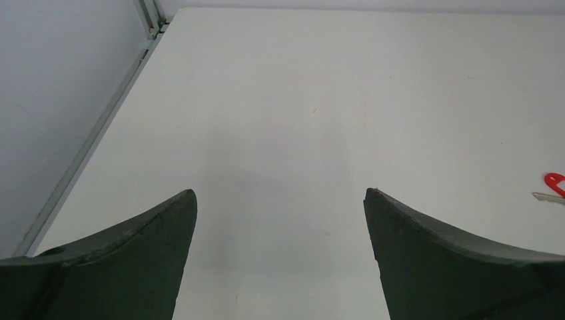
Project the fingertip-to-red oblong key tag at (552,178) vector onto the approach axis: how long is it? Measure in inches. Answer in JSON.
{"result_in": 3.3}
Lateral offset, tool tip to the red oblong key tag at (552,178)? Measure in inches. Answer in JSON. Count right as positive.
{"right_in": 10.6}
